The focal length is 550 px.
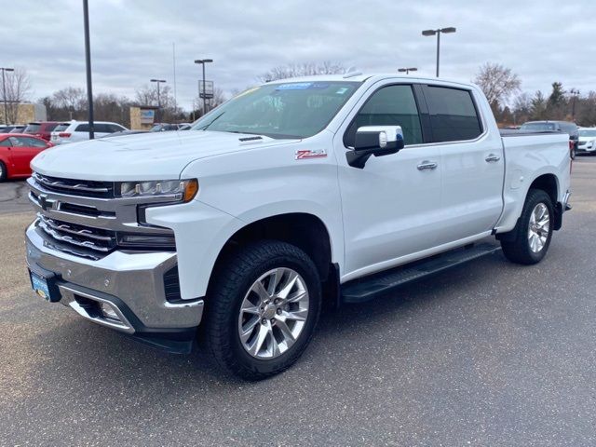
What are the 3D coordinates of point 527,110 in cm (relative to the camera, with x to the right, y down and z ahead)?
(3094, -1525, 7469)

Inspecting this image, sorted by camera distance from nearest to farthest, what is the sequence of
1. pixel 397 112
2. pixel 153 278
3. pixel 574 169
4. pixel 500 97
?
pixel 153 278 < pixel 397 112 < pixel 574 169 < pixel 500 97

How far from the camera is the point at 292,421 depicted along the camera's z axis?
306cm

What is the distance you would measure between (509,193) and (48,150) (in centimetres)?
419

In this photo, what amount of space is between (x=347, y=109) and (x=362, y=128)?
0.31 m

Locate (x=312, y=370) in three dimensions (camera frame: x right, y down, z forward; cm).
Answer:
(10, 97, 368)

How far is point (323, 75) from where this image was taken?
190 inches

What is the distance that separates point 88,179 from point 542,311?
3829mm

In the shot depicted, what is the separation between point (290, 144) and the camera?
3.48 metres

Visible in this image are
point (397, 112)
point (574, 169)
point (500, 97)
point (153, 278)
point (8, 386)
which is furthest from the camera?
point (500, 97)

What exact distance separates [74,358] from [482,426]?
2.67 m

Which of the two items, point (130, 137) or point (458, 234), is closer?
point (130, 137)

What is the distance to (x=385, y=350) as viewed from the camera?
3.97 meters

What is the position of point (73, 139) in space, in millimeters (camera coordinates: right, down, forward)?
(-9076, -3401, 22359)

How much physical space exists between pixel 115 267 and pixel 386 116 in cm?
240

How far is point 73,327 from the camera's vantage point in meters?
4.33

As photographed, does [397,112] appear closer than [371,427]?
No

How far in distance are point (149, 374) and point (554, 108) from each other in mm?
83055

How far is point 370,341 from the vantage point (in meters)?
4.13

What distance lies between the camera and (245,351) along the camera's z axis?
336 centimetres

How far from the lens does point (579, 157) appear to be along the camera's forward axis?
28312 millimetres

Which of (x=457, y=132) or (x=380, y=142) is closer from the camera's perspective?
(x=380, y=142)

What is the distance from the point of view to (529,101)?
7850cm
